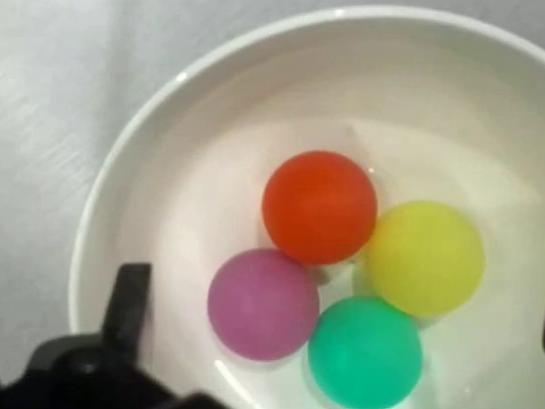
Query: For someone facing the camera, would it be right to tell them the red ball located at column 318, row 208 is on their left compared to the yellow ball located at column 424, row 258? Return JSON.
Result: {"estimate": "no"}
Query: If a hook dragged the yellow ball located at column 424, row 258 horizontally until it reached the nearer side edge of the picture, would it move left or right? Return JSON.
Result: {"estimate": "right"}
